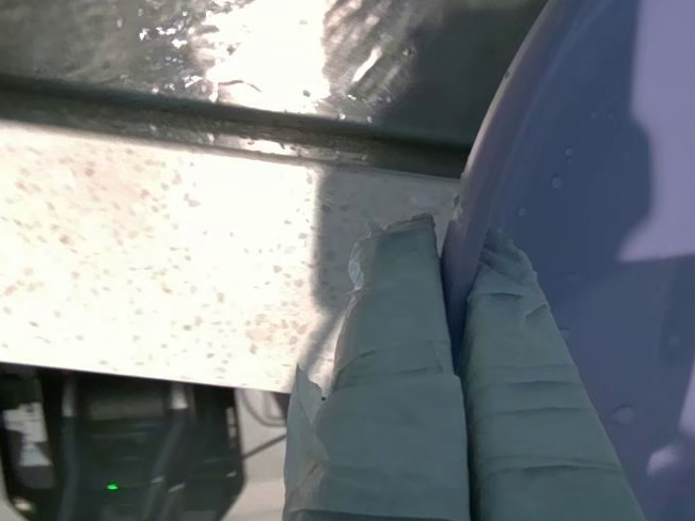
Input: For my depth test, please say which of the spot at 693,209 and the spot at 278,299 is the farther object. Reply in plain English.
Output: My answer is the spot at 278,299.
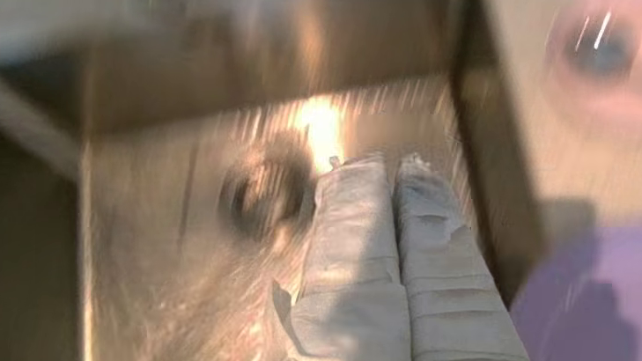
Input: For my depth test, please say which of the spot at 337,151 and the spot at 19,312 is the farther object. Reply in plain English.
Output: My answer is the spot at 337,151.
